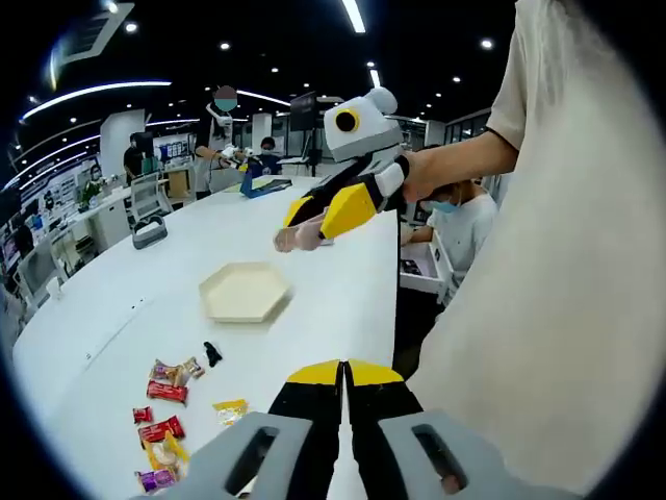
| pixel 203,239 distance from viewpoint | 69.4cm |
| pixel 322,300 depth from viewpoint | 47.3cm |
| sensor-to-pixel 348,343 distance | 37.5cm |
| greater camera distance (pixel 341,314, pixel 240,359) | pixel 341,314 |
